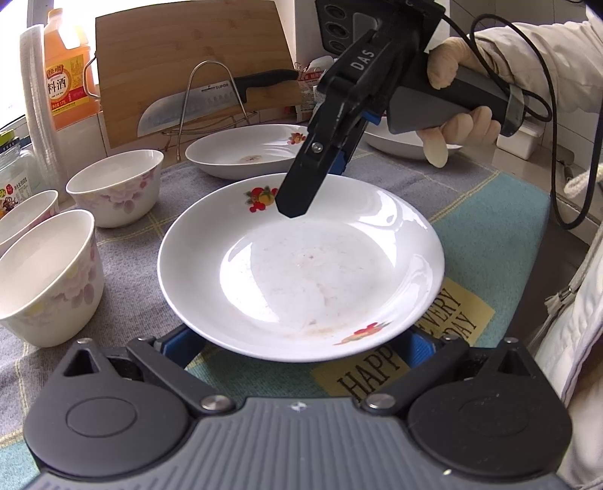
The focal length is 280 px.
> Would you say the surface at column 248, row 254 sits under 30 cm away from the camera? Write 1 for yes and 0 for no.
1
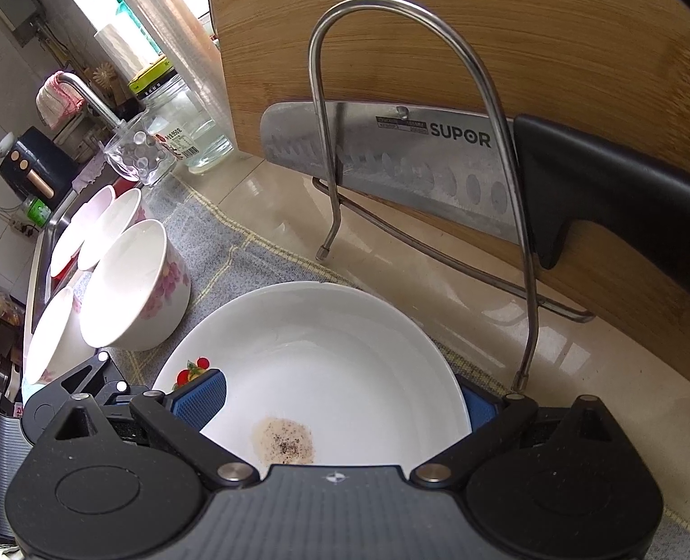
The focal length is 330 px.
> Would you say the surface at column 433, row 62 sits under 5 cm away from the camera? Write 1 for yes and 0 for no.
0
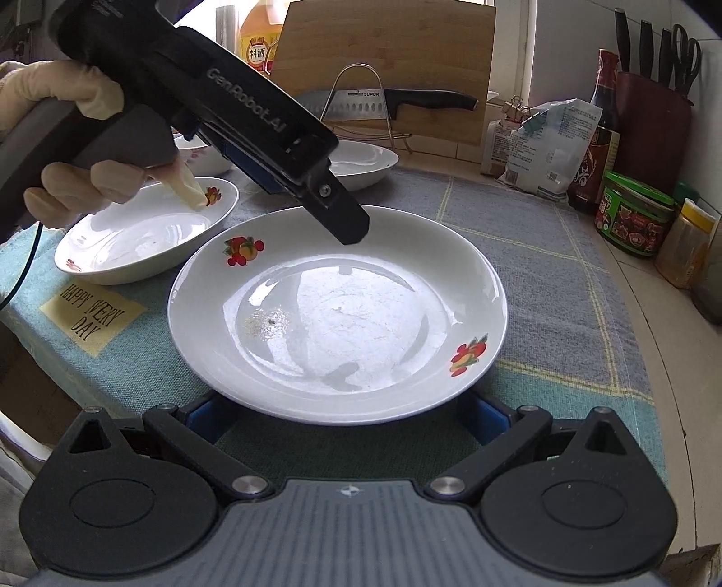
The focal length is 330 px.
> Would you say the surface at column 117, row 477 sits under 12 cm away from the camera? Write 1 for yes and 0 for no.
1
